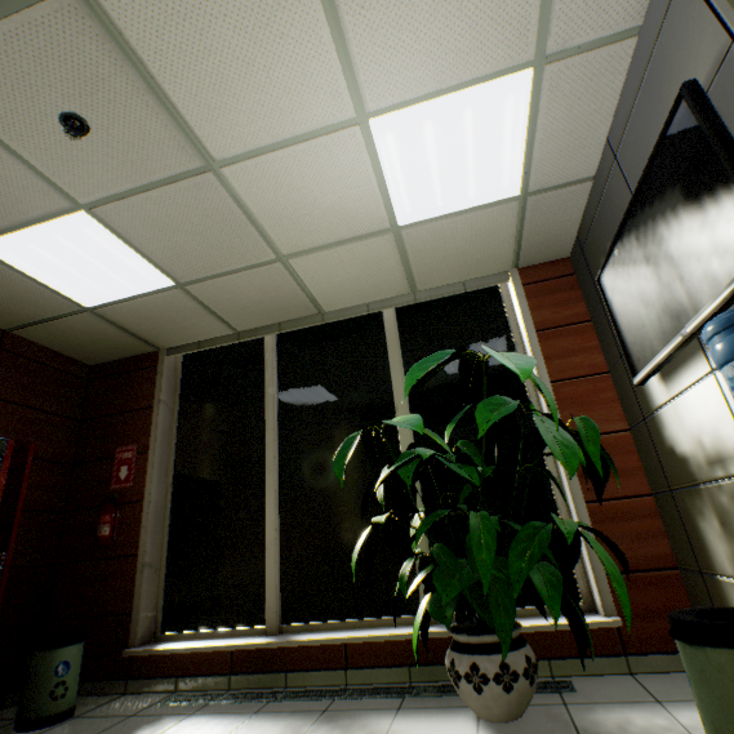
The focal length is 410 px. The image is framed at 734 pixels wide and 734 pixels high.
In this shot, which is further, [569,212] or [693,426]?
[569,212]

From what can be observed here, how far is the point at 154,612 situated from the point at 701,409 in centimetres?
468

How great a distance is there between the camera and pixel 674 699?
231cm

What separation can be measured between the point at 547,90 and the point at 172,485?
466cm

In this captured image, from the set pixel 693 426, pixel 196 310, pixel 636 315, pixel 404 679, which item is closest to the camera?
pixel 693 426

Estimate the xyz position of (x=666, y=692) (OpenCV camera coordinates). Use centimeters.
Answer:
(177, 192, 242)

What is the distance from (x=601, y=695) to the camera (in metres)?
2.47

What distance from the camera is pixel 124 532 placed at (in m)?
4.13

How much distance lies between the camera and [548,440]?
2.42 m

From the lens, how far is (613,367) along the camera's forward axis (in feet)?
11.0

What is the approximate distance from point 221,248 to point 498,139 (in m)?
2.20

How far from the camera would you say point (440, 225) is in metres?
3.35

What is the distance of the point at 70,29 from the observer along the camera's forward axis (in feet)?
6.26

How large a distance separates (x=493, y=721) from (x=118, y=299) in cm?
429

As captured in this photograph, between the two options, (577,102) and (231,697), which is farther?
(231,697)

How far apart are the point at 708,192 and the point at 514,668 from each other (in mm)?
2511

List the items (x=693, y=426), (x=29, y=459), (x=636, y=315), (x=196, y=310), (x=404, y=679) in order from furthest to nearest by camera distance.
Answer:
1. (x=196, y=310)
2. (x=29, y=459)
3. (x=404, y=679)
4. (x=636, y=315)
5. (x=693, y=426)

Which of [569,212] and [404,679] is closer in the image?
[404,679]

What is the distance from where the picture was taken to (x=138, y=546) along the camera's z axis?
4036 millimetres

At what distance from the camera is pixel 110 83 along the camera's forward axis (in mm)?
2134

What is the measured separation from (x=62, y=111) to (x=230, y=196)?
0.96 m

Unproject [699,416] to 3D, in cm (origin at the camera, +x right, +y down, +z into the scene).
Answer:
(184, 27, 227)

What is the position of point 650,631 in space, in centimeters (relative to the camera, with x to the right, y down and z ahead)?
(195, 182, 282)
